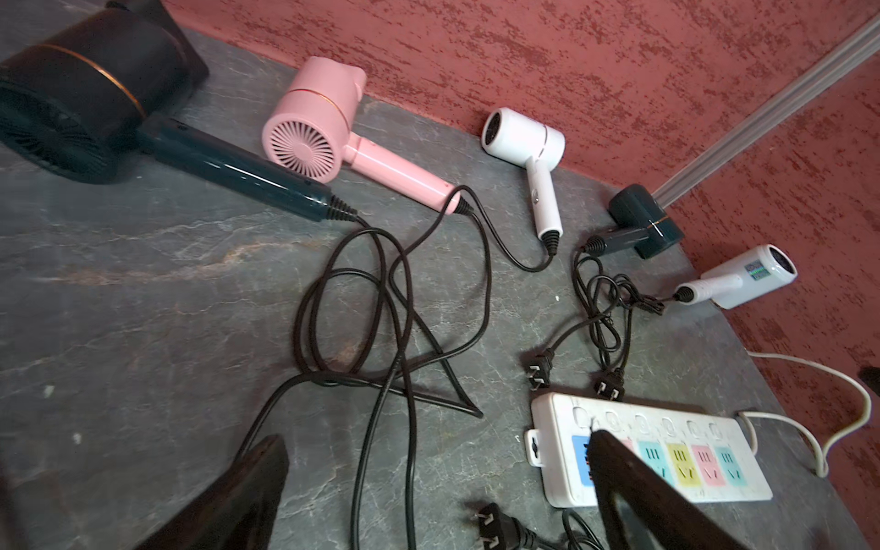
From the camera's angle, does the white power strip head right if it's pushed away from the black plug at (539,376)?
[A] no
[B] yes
[B]
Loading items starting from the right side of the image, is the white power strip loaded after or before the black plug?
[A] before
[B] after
[A]
